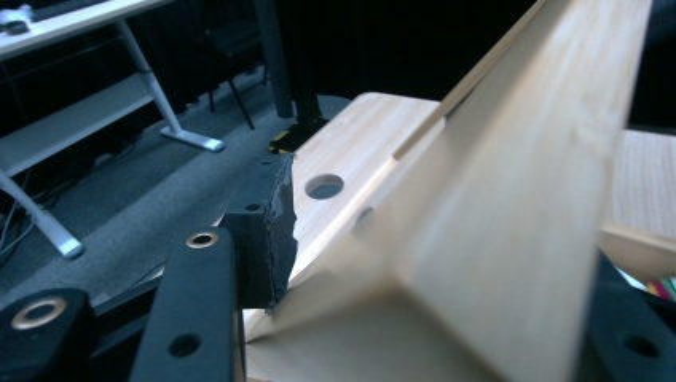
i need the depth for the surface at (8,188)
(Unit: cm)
139.6 cm
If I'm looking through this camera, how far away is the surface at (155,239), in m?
1.376 m
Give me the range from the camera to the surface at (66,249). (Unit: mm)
1358 mm
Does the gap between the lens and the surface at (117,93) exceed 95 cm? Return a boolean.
true
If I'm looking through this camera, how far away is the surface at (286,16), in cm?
127.1 cm
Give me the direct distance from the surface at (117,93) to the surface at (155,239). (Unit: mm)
852 mm
